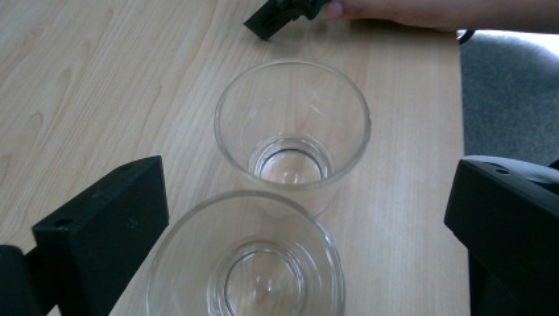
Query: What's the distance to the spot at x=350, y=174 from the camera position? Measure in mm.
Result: About 212 mm.
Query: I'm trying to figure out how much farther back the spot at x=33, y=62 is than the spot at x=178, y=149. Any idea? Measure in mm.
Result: About 46 mm.
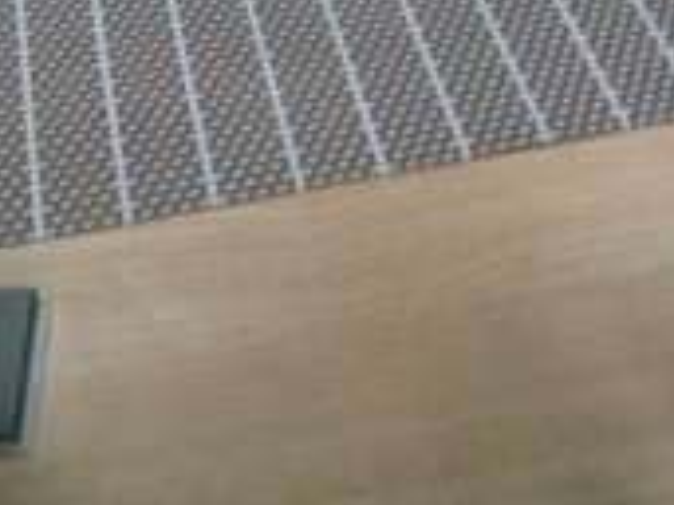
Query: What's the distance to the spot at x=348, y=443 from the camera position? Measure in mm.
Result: About 110 mm.
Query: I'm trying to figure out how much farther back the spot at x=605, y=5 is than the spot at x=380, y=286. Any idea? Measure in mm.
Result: About 28 mm.
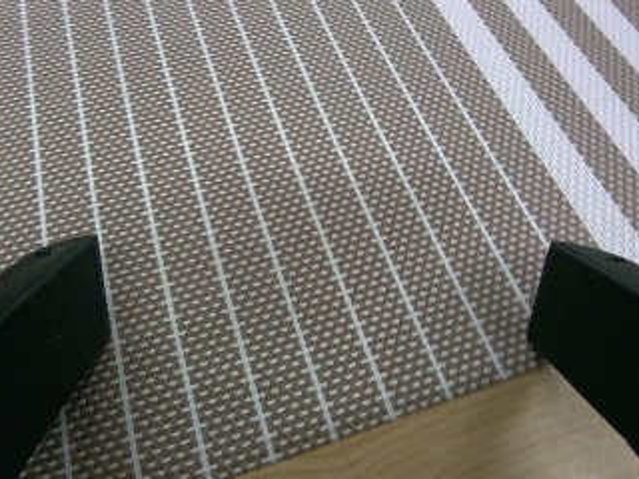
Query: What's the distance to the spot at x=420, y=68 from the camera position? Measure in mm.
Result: About 133 mm.
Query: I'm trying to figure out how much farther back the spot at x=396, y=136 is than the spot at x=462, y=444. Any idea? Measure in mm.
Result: About 31 mm.
